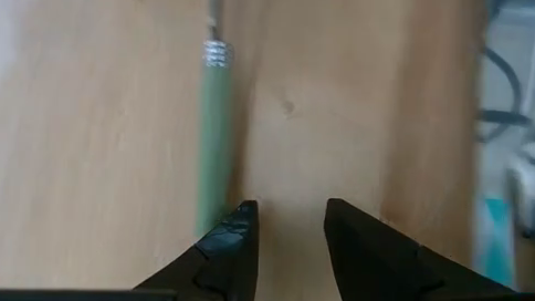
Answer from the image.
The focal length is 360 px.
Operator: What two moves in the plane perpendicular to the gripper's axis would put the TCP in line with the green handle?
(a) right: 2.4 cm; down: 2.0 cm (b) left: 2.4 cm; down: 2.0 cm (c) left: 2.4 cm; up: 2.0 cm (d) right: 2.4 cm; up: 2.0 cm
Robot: c
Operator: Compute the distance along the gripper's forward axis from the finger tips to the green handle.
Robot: 1.4 cm
